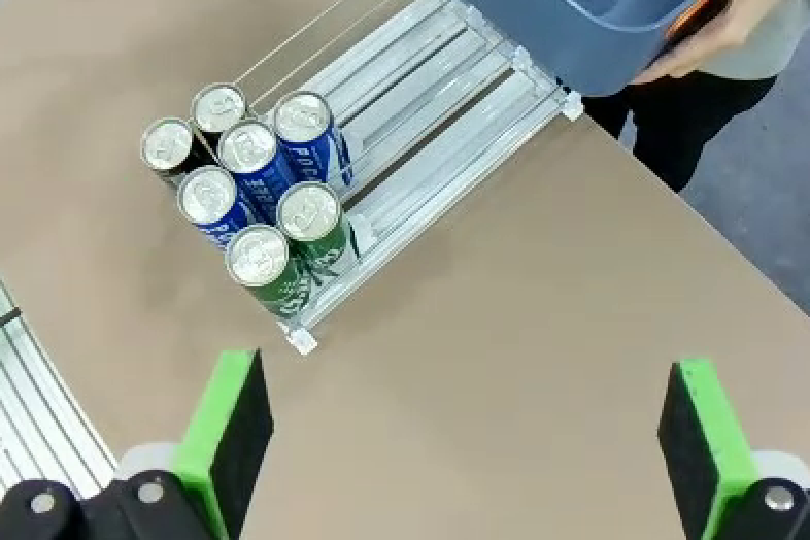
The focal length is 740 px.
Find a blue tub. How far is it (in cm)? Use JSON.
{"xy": [592, 34], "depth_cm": 50.1}
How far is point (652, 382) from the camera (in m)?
0.657
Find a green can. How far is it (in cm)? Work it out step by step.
Pixel: (262, 266)
Edges: (249, 292), (289, 252)
Apparent size = sqrt((289 - 249)**2 + (292 - 252)**2) = 57 px
Real size ~ 4.5 cm
Depth = focal length * real size / apparent size = 740 * 4.5 / 57 = 58.4 cm
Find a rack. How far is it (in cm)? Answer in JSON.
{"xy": [437, 97], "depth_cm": 77.9}
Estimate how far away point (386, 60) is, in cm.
80.1
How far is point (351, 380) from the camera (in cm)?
66.8
